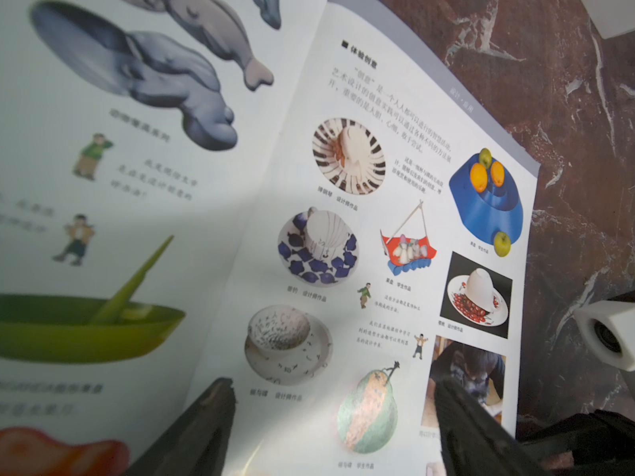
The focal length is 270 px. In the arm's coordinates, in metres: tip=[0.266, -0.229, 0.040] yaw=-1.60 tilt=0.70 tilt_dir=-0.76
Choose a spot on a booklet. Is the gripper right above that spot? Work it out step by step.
Booklet: pixel (243, 199)
Going straight down, the gripper lands at: (306, 361)
Error right in the picture ≈ -0.027 m
Error up in the picture ≈ 0.065 m
Picture right, in the arm's axes = (cos(yaw), sin(yaw)) = (cos(-1.60), sin(-1.60)) = (-0.029, -1.000)
Picture up, in the arm's axes = (-sin(yaw), cos(yaw)) = (1.000, -0.029)
Move = error right × picture right + error up × picture up = -0.027 × (-0.029, -1.000) + 0.065 × (1.000, -0.029) = (0.066, 0.025) m
Goal = tip + move = (0.266, -0.229) + (0.066, 0.025) = (0.332, -0.204) m
Distance to move = √(0.066² + 0.025²) = 0.071 m
Lined up (within 0.02 m)? 0.071 ≥ 0.02, so no
